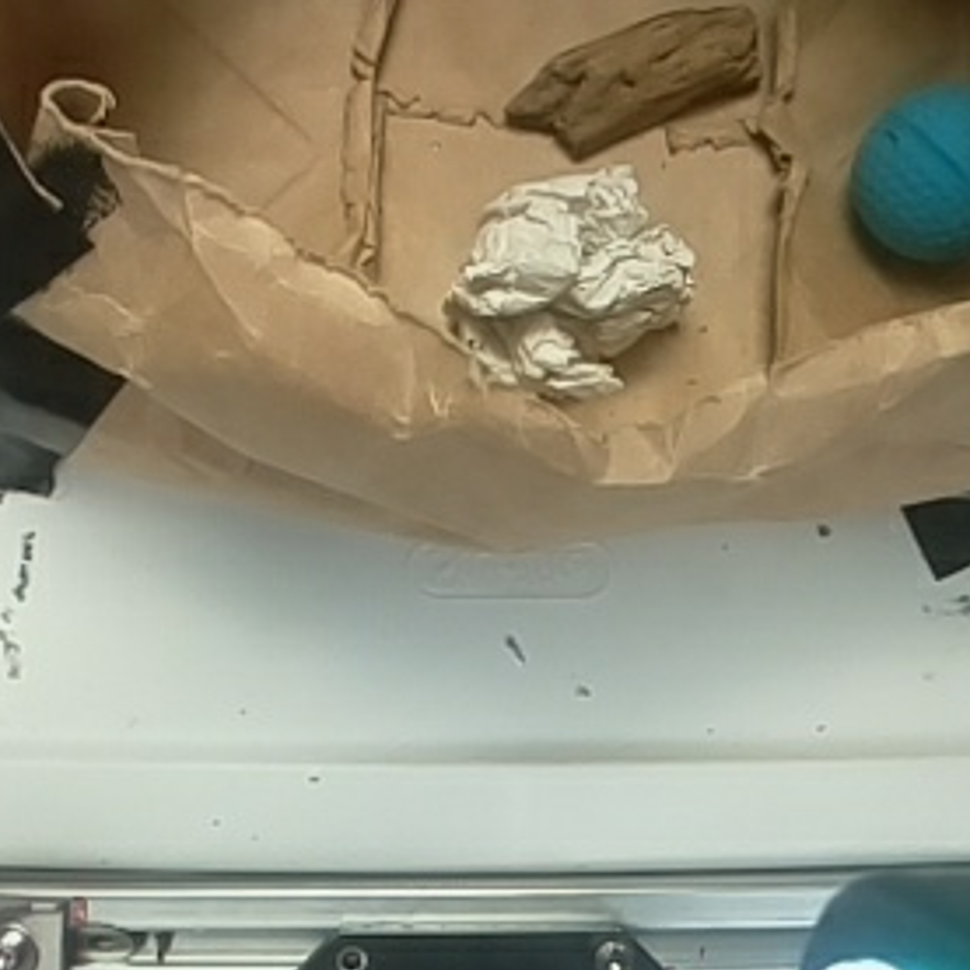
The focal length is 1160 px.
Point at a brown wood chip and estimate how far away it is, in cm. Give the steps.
Pixel: (642, 68)
Opposite edges: (515, 128), (762, 30)
Apparent span = sqrt((762 - 515)**2 + (128 - 30)**2) = 266 px
Physical span ~ 6.5 cm
Distance from the camera = focal length * physical span / apparent span = 1160 * 6.5 / 266 = 28.3 cm
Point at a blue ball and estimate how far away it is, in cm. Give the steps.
Pixel: (936, 176)
Opposite edges: (921, 266), (963, 86)
Apparent span = sqrt((963 - 921)**2 + (266 - 86)**2) = 185 px
Physical span ~ 4.2 cm
Distance from the camera = focal length * physical span / apparent span = 1160 * 4.2 / 185 = 26.3 cm
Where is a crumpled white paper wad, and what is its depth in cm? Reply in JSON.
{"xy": [569, 274], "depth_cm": 24.6}
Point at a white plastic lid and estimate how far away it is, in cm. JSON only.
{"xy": [492, 684], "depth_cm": 28.3}
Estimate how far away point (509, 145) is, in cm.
29.1
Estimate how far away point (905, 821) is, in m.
0.278
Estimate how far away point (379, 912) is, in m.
0.278
